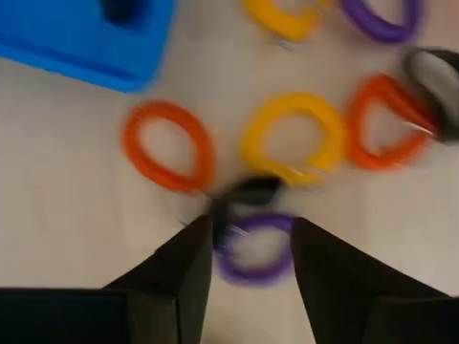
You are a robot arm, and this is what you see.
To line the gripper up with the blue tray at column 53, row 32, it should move 12 cm to the left and 7 cm up.
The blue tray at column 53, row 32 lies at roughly 19 cm from the camera.
